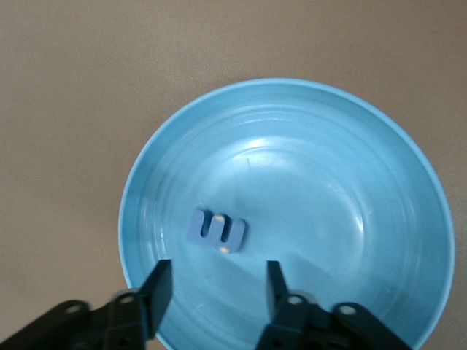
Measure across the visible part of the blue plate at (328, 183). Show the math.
Physical size: about 19.3 cm
Opposite edges: (119, 214), (450, 214)
Size in the image = 450 - 119 = 331 px
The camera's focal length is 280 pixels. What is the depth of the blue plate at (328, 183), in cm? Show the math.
Depth = focal length * physical size / size in the image = 280 * 19.3 / 331 = 16.3 cm
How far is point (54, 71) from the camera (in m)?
0.21
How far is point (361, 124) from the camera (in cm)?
15.8
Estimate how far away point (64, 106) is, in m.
0.22
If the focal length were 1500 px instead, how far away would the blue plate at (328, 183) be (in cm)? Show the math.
Depth = focal length * physical size / size in the image = 1500 * 19.3 / 331 = 87.5 cm
